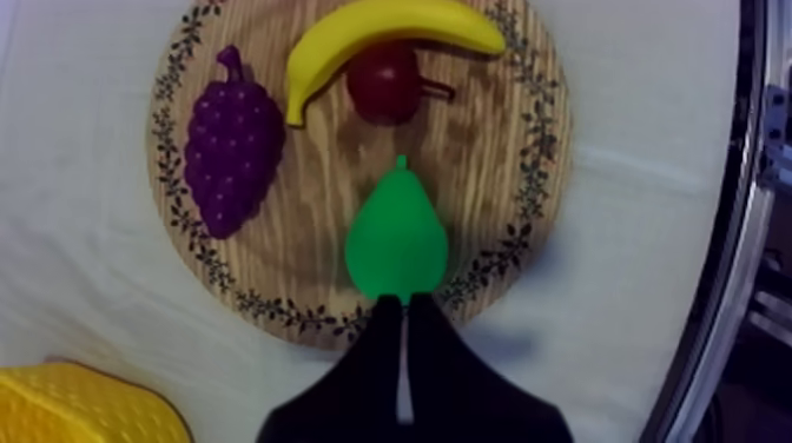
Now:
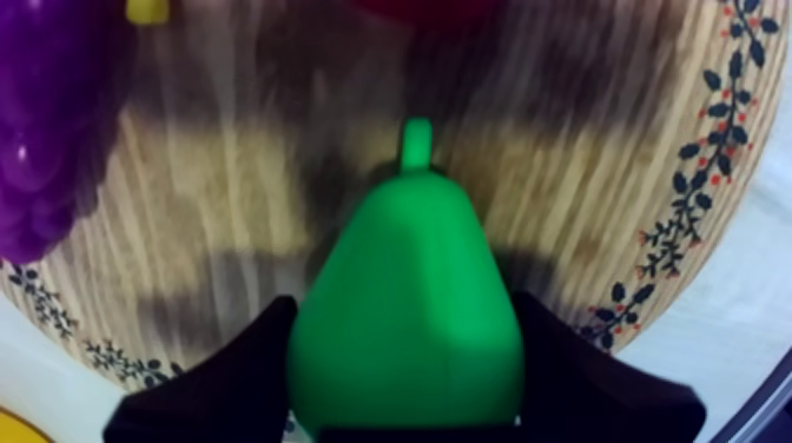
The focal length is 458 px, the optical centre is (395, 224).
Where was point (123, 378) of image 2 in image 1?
[256, 316]
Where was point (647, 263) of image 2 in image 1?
[521, 211]
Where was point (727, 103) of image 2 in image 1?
[539, 125]
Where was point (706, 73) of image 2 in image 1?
[522, 115]
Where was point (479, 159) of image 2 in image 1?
[428, 173]
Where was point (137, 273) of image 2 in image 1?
[276, 247]
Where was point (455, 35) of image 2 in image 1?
[411, 124]
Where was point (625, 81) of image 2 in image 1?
[485, 129]
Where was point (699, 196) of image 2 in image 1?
[539, 172]
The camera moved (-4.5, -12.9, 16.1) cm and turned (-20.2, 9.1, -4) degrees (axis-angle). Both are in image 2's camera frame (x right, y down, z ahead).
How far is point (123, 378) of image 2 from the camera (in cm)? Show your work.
Match in image 1: (256, 316)
Lens distortion: too large to triangulate
Estimated depth ≈ 17.2 cm
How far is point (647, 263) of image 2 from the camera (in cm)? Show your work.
Match in image 1: (521, 211)
Lens distortion: too large to triangulate
Estimated depth ≈ 14.3 cm
